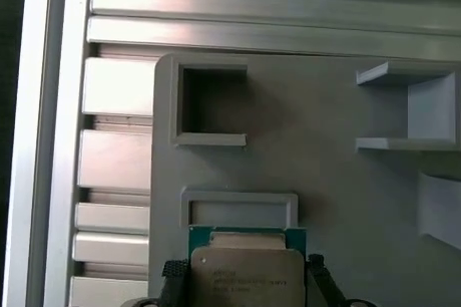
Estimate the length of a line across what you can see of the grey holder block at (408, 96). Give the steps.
True size ≈ 3.8 cm
Opposite edges: (408, 62), (408, 149)
Size in the image = 149 - 62 = 87 px
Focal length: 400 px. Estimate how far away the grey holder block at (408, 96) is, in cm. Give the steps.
Distance = focal length · true size / size in the image = 400 · 3.8 / 87 = 17.5 cm
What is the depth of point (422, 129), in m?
0.196
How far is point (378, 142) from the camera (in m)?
0.180
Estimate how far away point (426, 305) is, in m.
0.207
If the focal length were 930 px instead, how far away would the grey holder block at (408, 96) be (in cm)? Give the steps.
Distance = focal length · true size / size in the image = 930 · 3.8 / 87 = 40.6 cm
